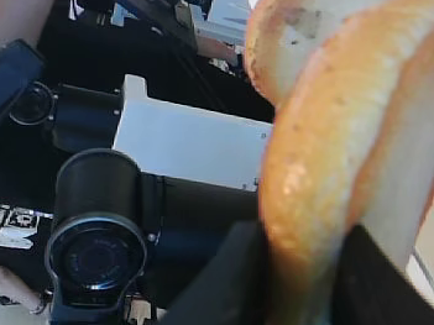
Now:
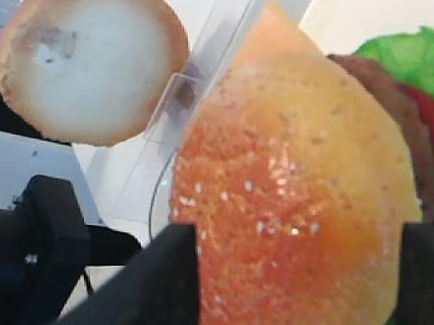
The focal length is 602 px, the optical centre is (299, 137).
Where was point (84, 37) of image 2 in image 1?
[327, 15]
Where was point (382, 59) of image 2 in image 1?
out of view
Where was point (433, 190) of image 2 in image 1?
out of view
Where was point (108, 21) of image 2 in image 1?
out of view
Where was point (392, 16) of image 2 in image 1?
out of view
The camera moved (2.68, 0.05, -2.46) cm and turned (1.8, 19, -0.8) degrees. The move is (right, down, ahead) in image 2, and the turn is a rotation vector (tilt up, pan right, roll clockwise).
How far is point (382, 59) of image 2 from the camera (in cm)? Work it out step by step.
Match in image 1: out of view, so can't triangulate
Estimated depth ≈ 20.2 cm
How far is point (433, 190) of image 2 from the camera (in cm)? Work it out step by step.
Match in image 1: out of view, so can't triangulate
Estimated depth ≈ 16.4 cm
